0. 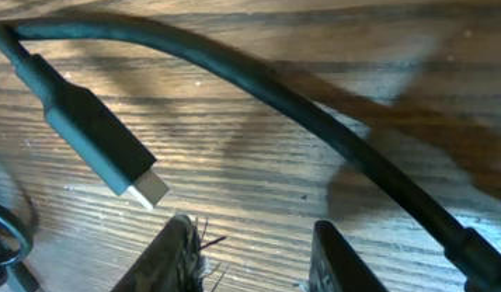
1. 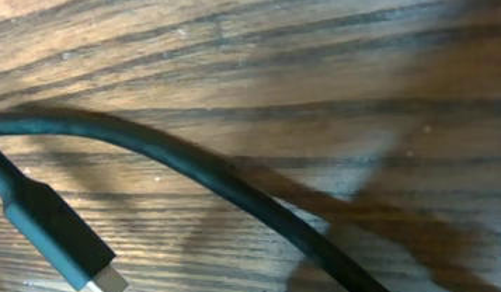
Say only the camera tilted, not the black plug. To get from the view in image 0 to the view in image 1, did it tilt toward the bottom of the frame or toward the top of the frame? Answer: Toward the top of the frame.
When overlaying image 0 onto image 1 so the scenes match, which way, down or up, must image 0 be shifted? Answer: Down.
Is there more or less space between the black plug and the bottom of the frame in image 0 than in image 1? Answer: More.
